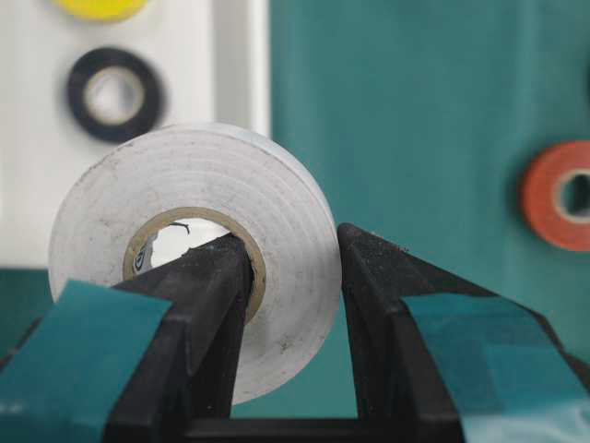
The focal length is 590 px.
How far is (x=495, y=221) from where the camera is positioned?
42.3 cm

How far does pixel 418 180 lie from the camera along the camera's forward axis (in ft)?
1.383

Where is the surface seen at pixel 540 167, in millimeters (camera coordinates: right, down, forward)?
(174, -34, 399)

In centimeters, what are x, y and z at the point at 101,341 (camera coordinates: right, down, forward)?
(-2.5, 1.7, 7.9)

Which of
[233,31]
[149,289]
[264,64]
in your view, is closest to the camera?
[149,289]

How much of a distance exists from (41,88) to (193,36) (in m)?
0.116

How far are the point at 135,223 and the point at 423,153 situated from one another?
312 mm

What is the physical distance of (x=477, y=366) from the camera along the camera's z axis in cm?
7.7

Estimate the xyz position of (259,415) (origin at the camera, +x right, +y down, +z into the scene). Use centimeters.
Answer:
(-2.0, 15.3, 45.1)

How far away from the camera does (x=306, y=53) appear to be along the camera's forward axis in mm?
413

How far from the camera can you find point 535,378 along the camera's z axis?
0.073 meters

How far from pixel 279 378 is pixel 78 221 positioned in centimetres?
6.7

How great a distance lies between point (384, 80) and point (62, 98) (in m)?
0.230

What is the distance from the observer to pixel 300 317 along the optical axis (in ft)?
0.500

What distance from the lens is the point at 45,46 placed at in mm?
415

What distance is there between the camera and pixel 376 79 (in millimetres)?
413

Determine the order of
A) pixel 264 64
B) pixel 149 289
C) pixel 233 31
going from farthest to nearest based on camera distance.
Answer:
pixel 233 31 > pixel 264 64 > pixel 149 289

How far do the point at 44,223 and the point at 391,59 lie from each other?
27.9 cm

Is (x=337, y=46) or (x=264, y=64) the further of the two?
(x=337, y=46)

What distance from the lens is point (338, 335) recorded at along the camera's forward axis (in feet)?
1.441

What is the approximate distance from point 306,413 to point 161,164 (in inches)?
14.03

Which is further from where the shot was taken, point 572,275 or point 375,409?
point 572,275
